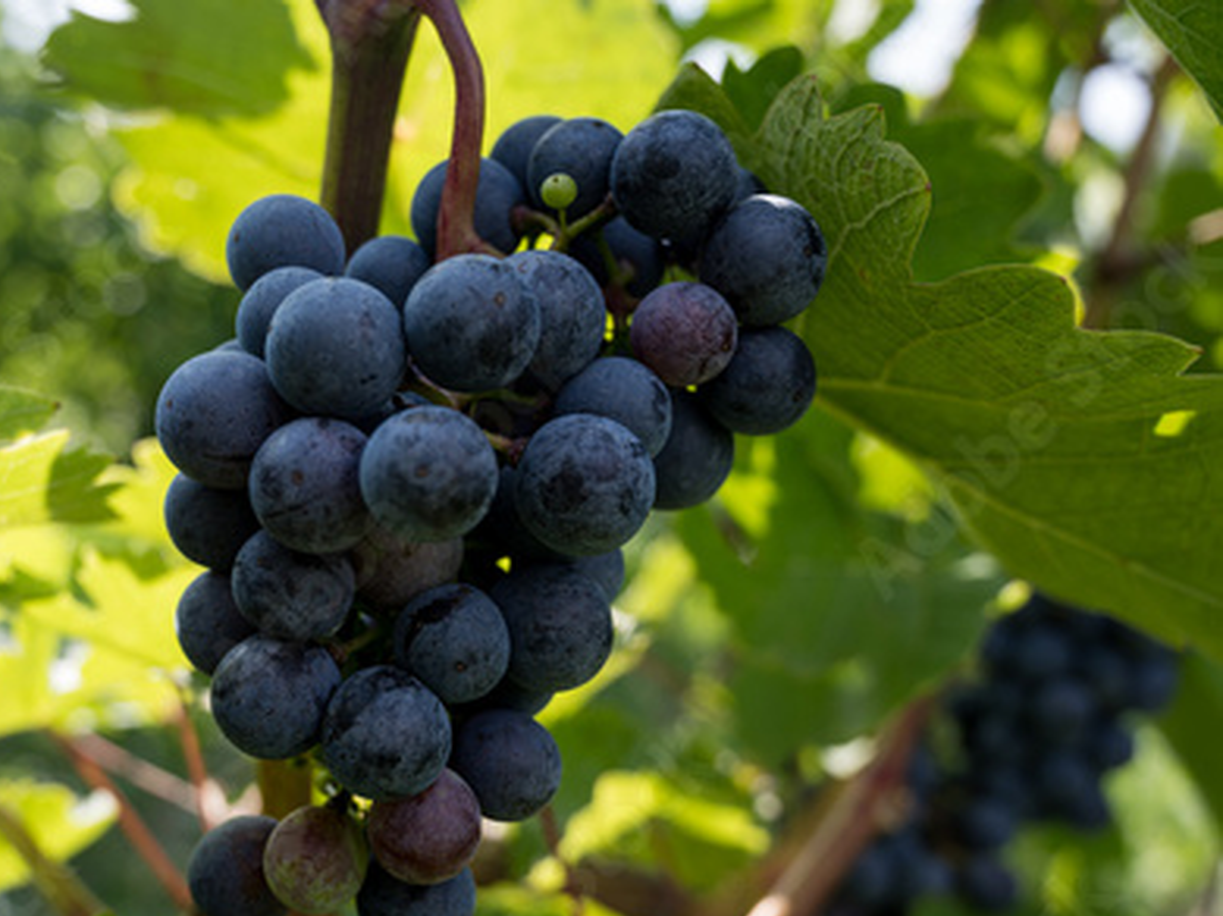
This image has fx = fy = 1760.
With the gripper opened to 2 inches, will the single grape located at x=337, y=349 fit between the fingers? Yep
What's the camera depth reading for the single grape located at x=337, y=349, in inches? 7.7 inches
